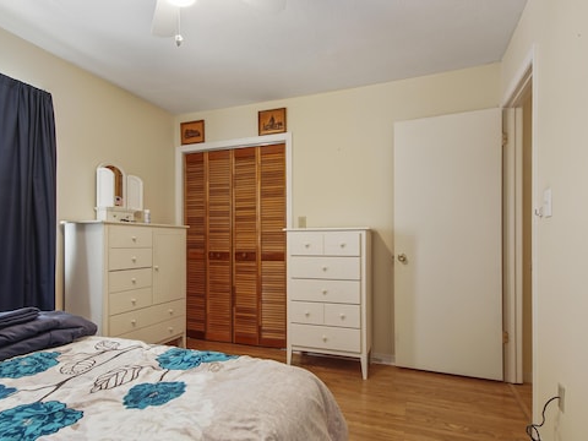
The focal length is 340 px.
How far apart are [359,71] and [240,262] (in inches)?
82.3

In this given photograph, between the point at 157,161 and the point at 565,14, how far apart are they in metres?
3.32

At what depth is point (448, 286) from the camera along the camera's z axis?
8.66ft

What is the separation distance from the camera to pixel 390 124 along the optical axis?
2993 mm

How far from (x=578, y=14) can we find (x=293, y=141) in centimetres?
229

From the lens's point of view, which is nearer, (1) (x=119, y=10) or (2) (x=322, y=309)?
(1) (x=119, y=10)

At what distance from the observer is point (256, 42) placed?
93.2 inches

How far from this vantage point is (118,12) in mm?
2008

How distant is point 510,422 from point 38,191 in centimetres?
332

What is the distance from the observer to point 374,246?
3.00 m

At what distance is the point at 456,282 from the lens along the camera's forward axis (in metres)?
2.62

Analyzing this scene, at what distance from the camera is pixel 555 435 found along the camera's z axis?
1513 millimetres

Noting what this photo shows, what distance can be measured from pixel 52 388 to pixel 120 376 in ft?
0.63

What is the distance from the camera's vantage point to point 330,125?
10.5 ft

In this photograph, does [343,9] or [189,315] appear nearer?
[343,9]

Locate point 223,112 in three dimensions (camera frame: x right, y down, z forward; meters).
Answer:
(-0.75, -1.15, 3.57)

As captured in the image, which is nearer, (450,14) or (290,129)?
(450,14)

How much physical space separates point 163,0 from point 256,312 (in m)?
2.68

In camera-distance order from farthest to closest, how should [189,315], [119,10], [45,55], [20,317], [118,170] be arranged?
[189,315], [118,170], [45,55], [119,10], [20,317]

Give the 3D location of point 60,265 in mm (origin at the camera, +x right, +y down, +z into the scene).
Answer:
(-1765, 337, 2524)

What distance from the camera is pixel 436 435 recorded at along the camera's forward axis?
1825 millimetres

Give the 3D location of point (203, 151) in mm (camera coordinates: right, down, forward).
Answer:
(-983, -754, 3668)

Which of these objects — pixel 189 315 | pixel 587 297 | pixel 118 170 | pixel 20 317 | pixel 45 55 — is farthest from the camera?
pixel 189 315
